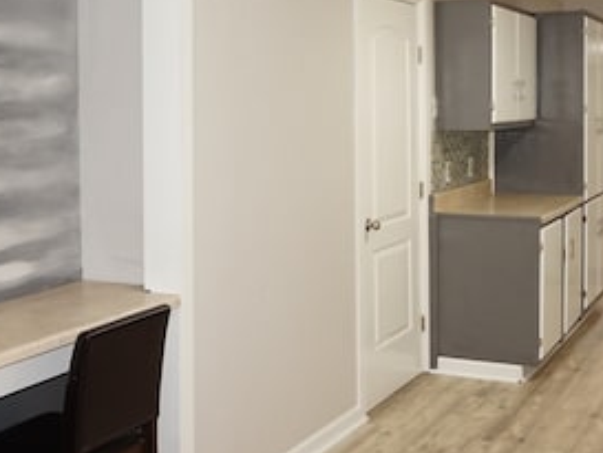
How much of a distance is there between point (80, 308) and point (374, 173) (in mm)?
2088

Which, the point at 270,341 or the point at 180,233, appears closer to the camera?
the point at 180,233

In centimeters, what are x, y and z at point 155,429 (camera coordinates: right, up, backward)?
(-44, -61, -311)

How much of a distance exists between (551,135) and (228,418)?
12.1ft

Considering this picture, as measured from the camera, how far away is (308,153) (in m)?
4.20

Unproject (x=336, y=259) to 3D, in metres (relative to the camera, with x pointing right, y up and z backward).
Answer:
(0.16, -0.14, -4.50)

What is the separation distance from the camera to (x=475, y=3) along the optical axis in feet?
18.0

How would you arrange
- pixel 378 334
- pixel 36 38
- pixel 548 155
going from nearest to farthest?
pixel 36 38 → pixel 378 334 → pixel 548 155

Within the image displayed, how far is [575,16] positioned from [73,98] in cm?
397

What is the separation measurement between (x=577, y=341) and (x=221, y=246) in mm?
3497

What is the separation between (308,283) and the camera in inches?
167

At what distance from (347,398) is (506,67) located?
2.28m

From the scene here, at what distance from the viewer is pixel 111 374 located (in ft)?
9.14

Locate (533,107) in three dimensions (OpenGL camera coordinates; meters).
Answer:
(1.53, 0.79, -6.52)

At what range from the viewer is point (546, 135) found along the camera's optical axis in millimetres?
6631

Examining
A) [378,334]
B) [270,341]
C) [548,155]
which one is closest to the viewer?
[270,341]

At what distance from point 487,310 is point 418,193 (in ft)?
2.46

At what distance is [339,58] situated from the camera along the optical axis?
4.42 meters

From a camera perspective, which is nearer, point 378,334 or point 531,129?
point 378,334

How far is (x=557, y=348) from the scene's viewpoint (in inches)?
241

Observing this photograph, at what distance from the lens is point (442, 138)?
19.3ft

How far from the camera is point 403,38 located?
17.0 feet
